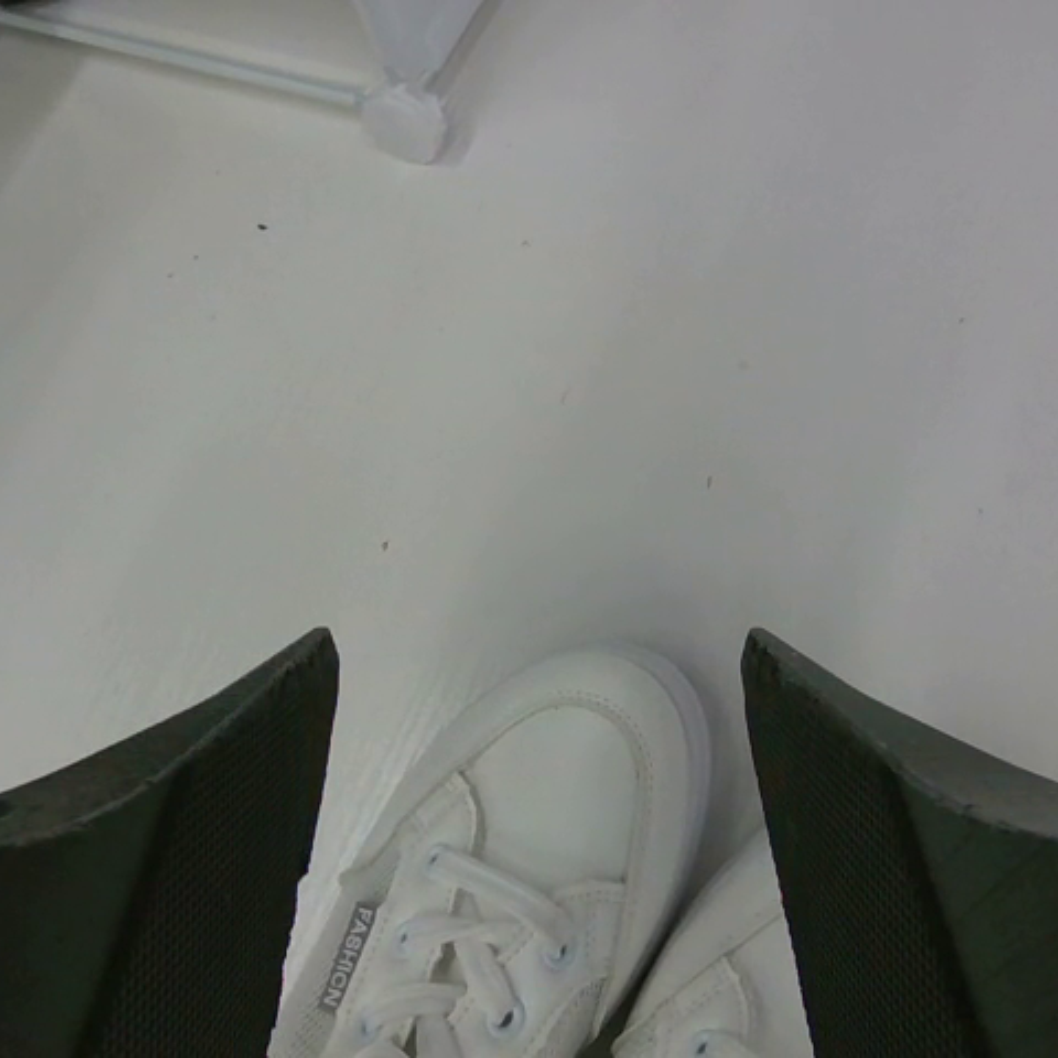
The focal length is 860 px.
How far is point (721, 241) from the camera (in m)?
0.336
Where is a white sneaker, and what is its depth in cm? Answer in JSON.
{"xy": [510, 893], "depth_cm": 21.1}
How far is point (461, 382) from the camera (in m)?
0.338
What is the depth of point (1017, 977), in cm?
6.3
